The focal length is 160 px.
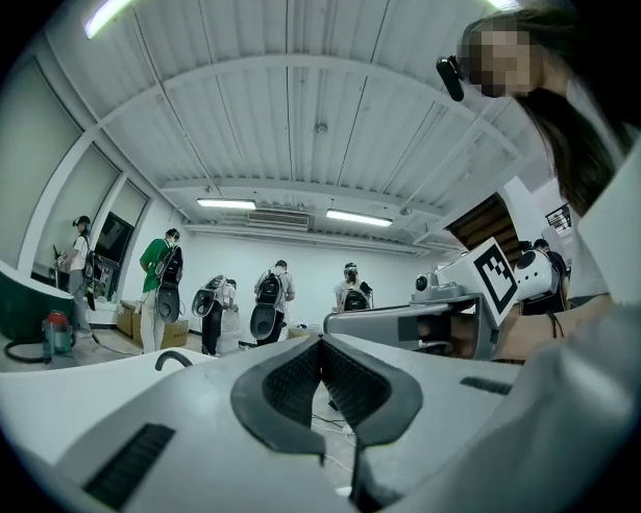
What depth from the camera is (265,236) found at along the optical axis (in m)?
3.951

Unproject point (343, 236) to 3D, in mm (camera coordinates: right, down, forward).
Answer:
(564, -501, 3856)

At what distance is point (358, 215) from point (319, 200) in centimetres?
79.6

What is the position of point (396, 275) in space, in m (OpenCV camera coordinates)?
(2.023, 0.514, 3.979)

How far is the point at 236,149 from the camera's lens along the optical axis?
186.1 centimetres

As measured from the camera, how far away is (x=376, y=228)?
3696 mm

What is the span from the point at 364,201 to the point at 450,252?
3.916 m

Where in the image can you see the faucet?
[171,353]

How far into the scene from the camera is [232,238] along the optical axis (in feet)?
12.631

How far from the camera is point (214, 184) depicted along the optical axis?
2.209m

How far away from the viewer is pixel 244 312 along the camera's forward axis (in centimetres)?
342.4

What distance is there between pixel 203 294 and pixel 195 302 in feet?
0.581

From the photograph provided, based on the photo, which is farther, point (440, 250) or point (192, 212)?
point (440, 250)

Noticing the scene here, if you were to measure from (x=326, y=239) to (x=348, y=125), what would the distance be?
239.3 cm

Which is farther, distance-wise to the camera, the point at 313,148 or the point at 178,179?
the point at 178,179

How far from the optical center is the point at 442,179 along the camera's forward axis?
2006mm

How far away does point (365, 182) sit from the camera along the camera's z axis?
94.47 inches

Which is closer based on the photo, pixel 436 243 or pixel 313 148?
pixel 313 148
